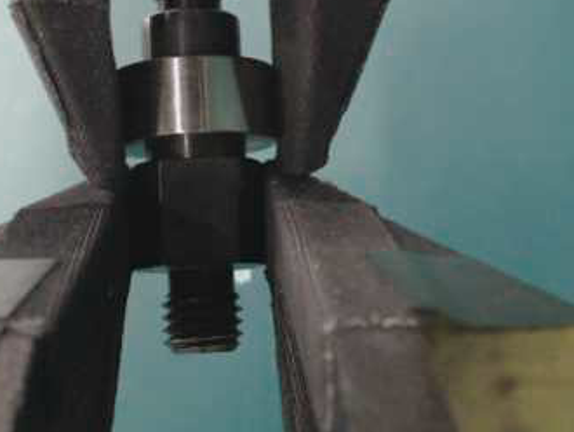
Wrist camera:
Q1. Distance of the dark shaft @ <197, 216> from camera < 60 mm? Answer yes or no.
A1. no

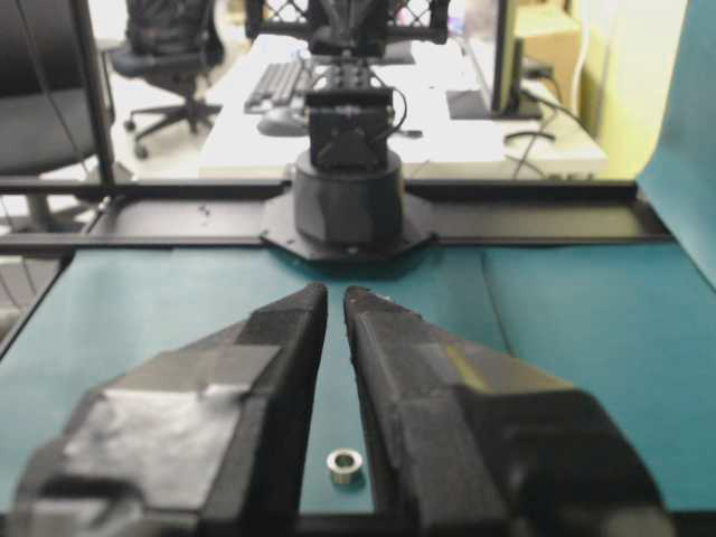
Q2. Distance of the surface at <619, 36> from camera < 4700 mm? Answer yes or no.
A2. yes

